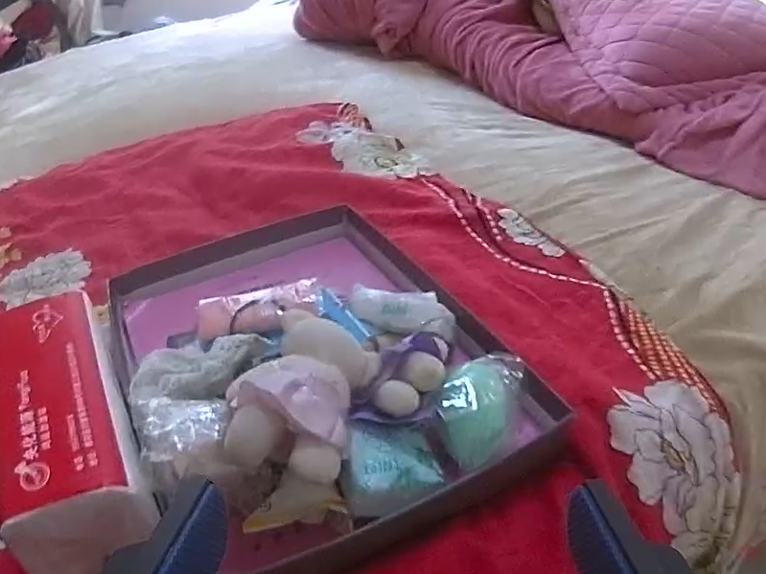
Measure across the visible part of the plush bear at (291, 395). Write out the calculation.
Physical size ≈ 5.5 cm
Opposite edges: (241, 376), (346, 416)
Size in the image = √((346 − 241)² + (416 − 376)²) = 112 px
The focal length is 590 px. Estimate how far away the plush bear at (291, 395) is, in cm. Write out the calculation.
Distance from the camera = focal length × physical size ÷ size in the image = 590 × 5.5 ÷ 112 = 29.0 cm
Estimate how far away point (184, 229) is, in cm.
56.6
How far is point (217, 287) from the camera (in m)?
0.483
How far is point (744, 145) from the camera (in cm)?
64.9
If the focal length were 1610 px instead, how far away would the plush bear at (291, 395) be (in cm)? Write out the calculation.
Distance from the camera = focal length × physical size ÷ size in the image = 1610 × 5.5 ÷ 112 = 79.1 cm
